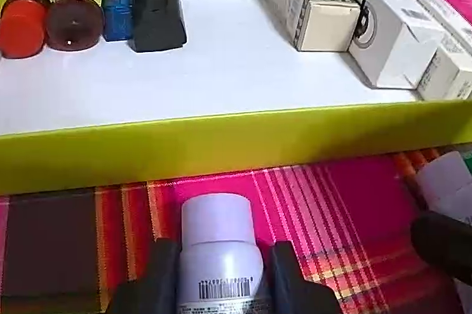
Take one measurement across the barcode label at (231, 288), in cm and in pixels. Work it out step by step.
Real size ~ 1.5 cm
Endpoints: (198, 290), (250, 287)
Size in pixels = sqrt((250 - 198)**2 + (290 - 287)**2) = 52 px
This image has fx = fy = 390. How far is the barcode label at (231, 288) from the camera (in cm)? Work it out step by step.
Depth = focal length * real size / size in pixels = 390 * 1.5 / 52 = 11.2 cm
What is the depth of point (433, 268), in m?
0.132
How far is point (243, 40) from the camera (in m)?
0.212
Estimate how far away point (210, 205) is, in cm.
11.7
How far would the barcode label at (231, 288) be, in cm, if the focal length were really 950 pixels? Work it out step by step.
Depth = focal length * real size / size in pixels = 950 * 1.5 / 52 = 27.4 cm
